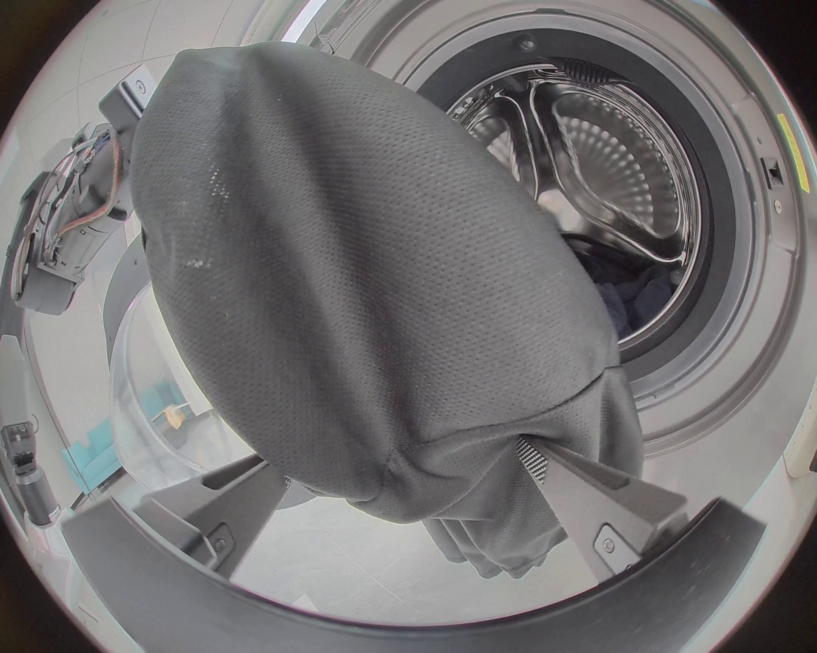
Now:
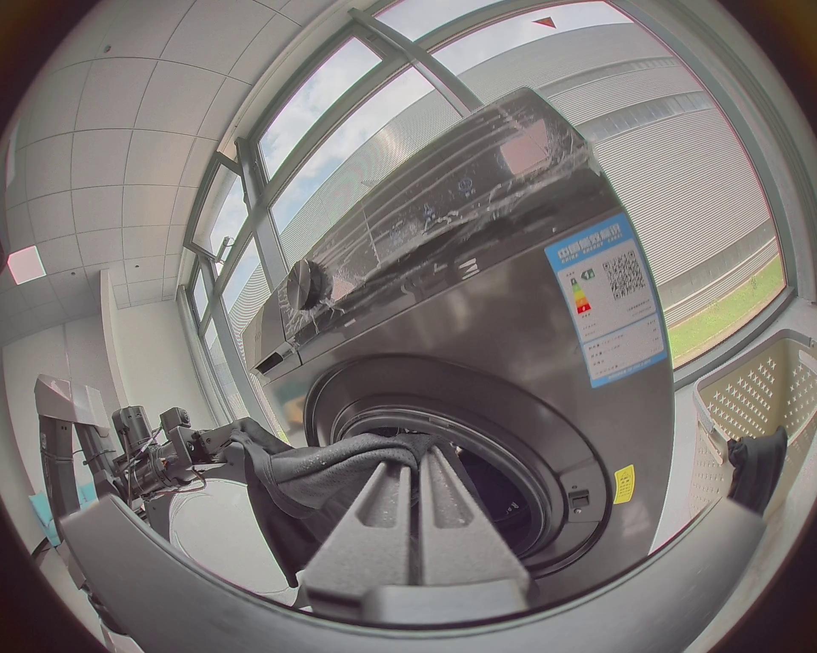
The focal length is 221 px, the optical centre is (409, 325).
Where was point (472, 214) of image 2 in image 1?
out of view
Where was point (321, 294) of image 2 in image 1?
out of view
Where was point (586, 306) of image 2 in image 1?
out of view
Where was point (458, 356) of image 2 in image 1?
out of view
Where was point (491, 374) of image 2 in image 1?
out of view
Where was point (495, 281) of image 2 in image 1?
out of view
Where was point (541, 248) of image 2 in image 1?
out of view
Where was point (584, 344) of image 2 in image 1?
out of view
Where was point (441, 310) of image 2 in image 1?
out of view
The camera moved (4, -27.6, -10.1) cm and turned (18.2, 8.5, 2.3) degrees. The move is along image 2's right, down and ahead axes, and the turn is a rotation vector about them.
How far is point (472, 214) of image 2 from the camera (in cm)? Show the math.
Match in image 1: out of view, so can't triangulate
Depth by eye: about 14.2 cm
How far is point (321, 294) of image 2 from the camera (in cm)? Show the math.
Match in image 1: out of view, so can't triangulate
Depth by eye: about 23.2 cm
